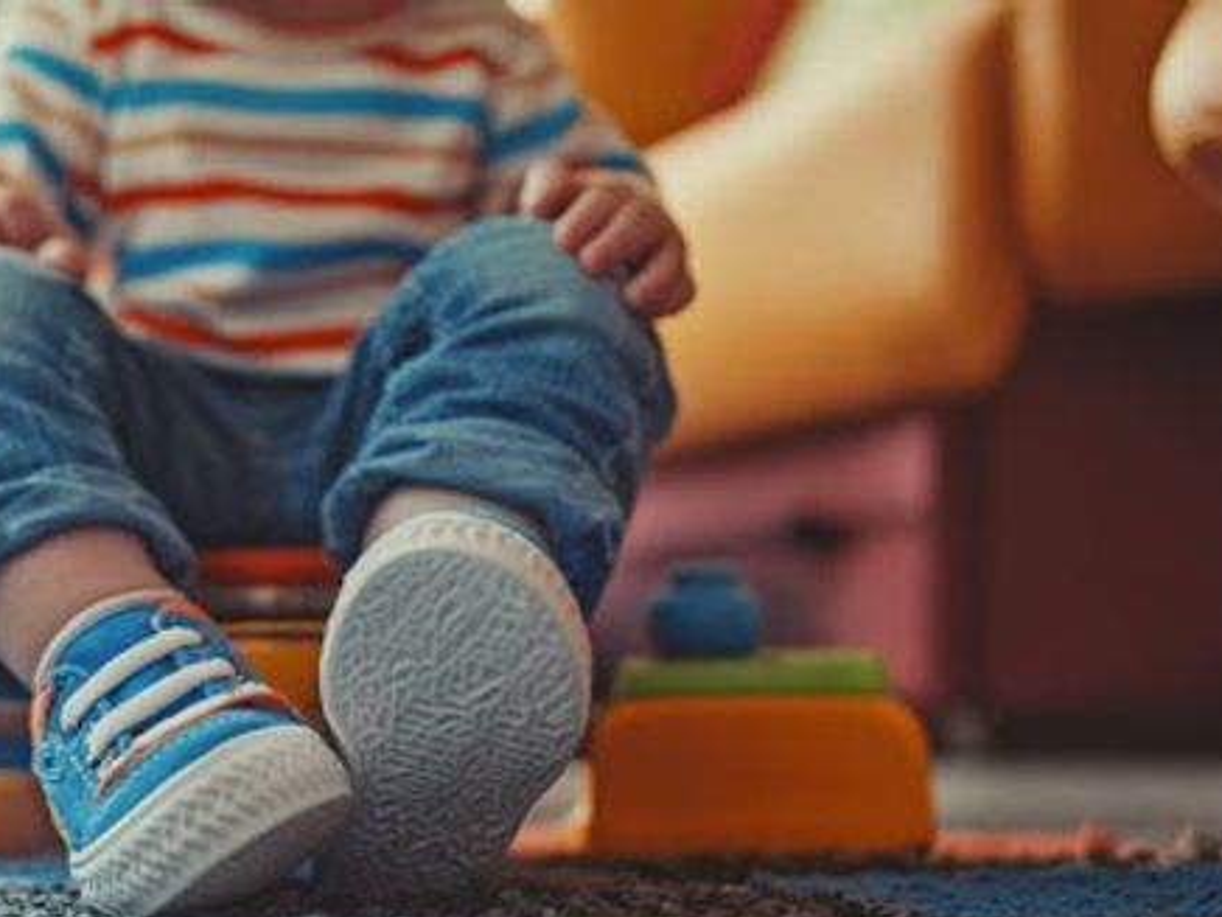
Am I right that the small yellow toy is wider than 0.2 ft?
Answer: Yes
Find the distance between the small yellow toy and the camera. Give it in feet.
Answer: Roughly 4.6 ft
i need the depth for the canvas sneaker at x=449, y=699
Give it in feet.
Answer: Roughly 3.6 ft
